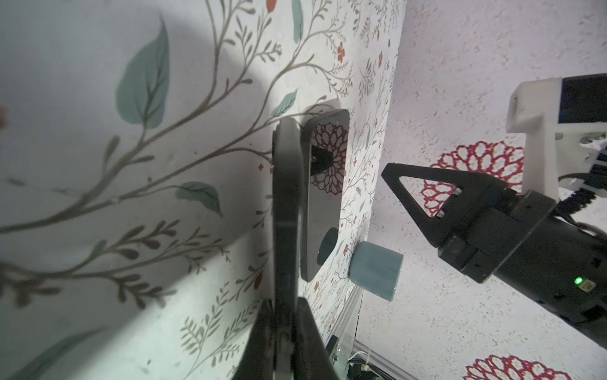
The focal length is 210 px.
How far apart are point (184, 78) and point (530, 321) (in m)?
0.63

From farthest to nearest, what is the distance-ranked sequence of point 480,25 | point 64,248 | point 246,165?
point 480,25, point 246,165, point 64,248

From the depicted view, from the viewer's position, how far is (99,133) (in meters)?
0.06

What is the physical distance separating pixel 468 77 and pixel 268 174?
1.345 ft

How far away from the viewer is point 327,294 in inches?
11.69

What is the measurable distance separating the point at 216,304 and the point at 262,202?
0.191 feet

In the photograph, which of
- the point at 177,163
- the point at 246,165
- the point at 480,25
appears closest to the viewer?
the point at 177,163

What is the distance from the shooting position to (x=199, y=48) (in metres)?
0.08

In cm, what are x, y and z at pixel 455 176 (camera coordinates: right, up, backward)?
(14.3, 0.9, -17.7)

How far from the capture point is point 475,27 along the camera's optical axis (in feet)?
1.07

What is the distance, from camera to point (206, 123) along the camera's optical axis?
0.09 meters

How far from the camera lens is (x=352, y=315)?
0.50 meters

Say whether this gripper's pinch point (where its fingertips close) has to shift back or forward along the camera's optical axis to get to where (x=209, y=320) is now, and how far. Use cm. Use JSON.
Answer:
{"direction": "forward", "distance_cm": 2.1}

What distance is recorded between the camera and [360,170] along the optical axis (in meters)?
0.30

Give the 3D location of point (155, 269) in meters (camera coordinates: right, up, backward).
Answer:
(-0.051, -0.030, -0.084)

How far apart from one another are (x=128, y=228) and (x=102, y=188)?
15 mm

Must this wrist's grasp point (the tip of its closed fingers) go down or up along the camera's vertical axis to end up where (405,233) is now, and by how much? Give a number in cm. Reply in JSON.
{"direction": "down", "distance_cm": 4.2}

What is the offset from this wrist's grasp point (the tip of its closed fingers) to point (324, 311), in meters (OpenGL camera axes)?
(0.056, -0.114, -0.208)

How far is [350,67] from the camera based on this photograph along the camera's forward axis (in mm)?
198

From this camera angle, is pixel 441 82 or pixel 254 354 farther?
pixel 441 82

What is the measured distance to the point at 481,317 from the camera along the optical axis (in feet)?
1.40

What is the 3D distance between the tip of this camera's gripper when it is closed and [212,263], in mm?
42

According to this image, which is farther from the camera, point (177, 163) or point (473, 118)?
point (473, 118)

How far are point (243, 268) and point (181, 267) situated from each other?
0.04 metres

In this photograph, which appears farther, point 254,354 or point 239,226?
point 239,226

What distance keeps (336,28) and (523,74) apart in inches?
13.70

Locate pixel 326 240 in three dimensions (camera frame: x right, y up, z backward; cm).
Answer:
(4.1, -5.0, -21.7)
